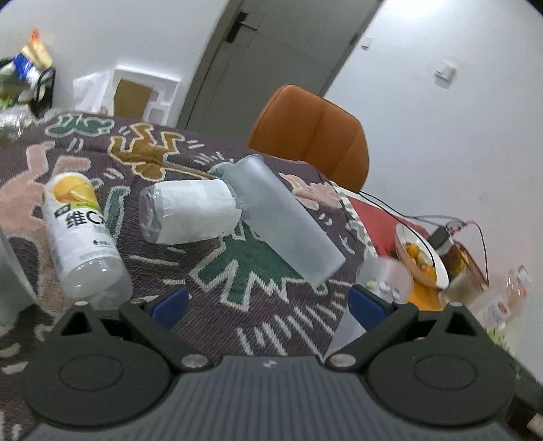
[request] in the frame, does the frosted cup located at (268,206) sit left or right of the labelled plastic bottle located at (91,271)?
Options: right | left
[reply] right
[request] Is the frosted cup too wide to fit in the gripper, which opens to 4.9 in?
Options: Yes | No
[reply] No
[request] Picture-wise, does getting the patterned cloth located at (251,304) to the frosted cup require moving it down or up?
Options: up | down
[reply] up
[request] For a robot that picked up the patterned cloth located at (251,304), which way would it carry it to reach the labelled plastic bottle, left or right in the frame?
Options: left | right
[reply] left
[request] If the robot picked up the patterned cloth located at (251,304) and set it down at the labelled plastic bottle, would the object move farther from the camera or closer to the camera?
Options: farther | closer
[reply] closer
